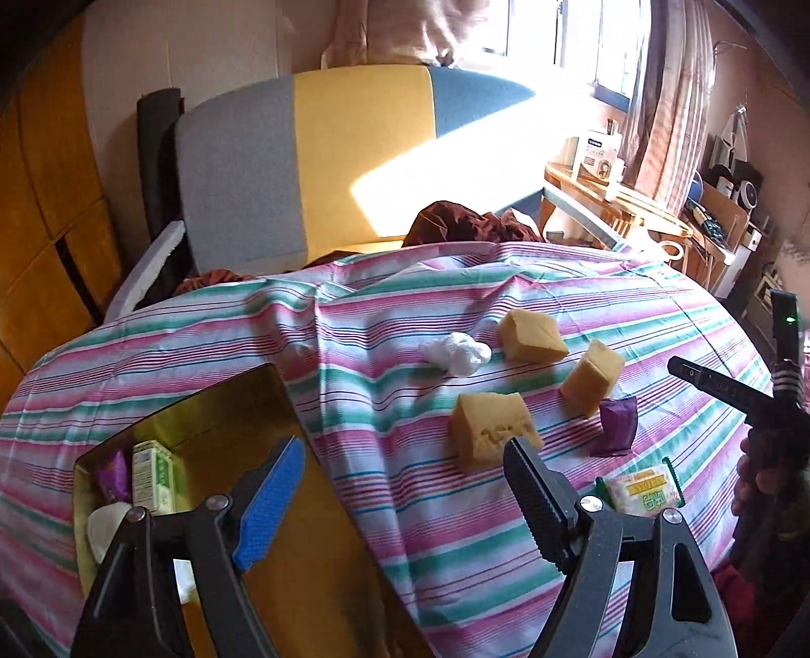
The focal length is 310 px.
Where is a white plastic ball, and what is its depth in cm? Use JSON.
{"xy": [455, 352], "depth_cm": 28.3}
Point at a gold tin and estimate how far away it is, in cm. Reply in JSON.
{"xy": [223, 420], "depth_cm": 26.6}
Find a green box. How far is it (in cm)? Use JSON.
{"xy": [152, 476], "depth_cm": 19.5}
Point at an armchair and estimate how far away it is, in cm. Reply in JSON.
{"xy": [314, 162], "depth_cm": 69.3}
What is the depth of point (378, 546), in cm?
20.2
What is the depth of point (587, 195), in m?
0.829
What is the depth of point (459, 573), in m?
0.185
